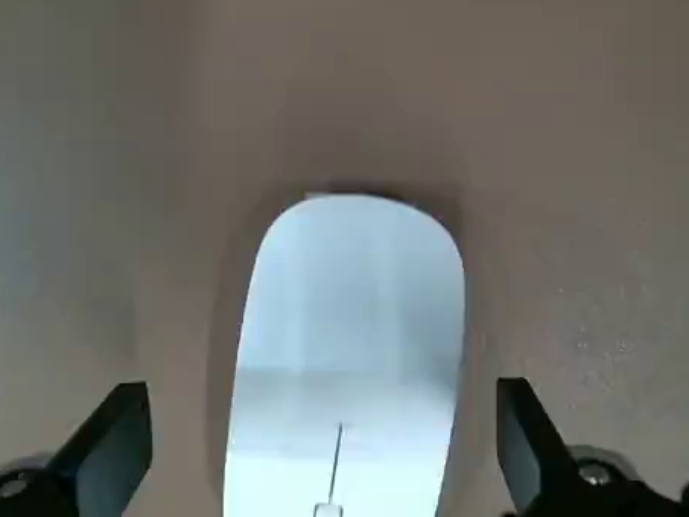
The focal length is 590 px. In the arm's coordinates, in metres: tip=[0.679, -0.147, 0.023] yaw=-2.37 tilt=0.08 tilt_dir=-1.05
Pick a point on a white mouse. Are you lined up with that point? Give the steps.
White mouse: pixel (346, 359)
Spot straight below the gripper: (328, 385)
Gap right in the picture: about 0.006 m
Gap up in the picture: about 0.007 m
Picture right, in the arm's axes = (cos(yaw), sin(yaw)) = (cos(-2.37), sin(-2.37)) = (-0.717, -0.697)
Picture up, in the arm's axes = (-sin(yaw), cos(yaw)) = (0.697, -0.717)
Move = gap right * picture right + gap up * picture up = 0.006 * (-0.717, -0.697) + 0.007 * (0.697, -0.717) = (0.001, -0.009) m
Goal = tip + move = (0.679, -0.147) + (0.001, -0.009) = (0.680, -0.156) m
Length of the move = sqrt(0.001^2 + (-0.009)^2) = 0.009 m
Lined up (within 0.02 m)? 0.009 < 0.02, so yes
